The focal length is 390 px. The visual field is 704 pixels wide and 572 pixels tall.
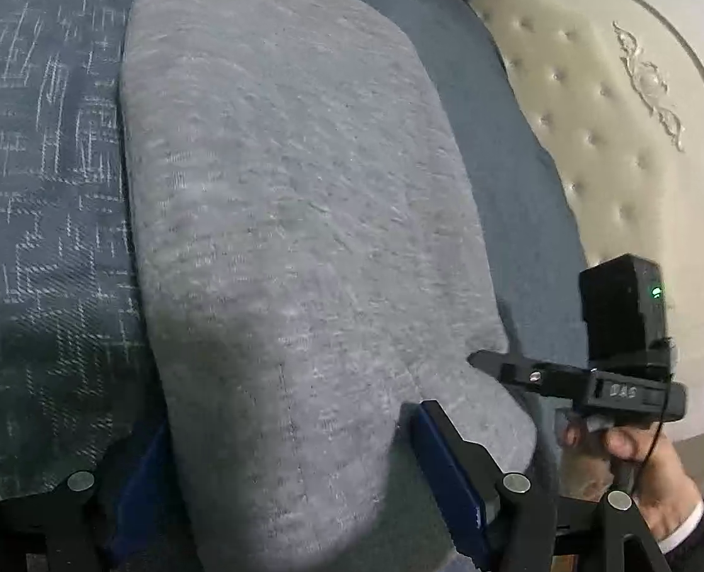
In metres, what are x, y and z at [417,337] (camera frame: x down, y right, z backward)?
(0.022, 0.028, -0.166)

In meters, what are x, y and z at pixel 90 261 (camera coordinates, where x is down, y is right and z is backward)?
(-0.008, -0.076, -0.098)

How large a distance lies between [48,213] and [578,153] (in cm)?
100.4

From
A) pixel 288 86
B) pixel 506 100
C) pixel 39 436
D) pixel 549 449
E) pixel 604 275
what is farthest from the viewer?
pixel 506 100

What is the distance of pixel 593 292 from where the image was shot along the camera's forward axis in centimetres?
25.9

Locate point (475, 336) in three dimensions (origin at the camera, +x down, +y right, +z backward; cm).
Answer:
(2.7, 6.8, -21.0)

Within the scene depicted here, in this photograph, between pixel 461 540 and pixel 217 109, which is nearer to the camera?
pixel 461 540

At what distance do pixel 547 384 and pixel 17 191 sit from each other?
24.1 cm

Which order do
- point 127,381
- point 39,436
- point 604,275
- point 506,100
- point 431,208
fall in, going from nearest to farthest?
point 39,436 < point 127,381 < point 431,208 < point 604,275 < point 506,100

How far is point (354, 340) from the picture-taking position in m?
0.11

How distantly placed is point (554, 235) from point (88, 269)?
69.9 cm

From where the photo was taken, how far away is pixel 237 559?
0.261ft

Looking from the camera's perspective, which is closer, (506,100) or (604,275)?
(604,275)

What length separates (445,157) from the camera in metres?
0.23

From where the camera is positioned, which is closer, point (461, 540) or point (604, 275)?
point (461, 540)

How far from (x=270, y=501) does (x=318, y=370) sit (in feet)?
0.12

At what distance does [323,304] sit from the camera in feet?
0.36

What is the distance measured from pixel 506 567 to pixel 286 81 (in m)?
0.17

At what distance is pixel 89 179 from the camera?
4.02 inches

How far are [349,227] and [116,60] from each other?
11.7 cm

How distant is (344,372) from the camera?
10.6 centimetres

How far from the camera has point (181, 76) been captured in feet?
0.34

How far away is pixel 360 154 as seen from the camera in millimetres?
168
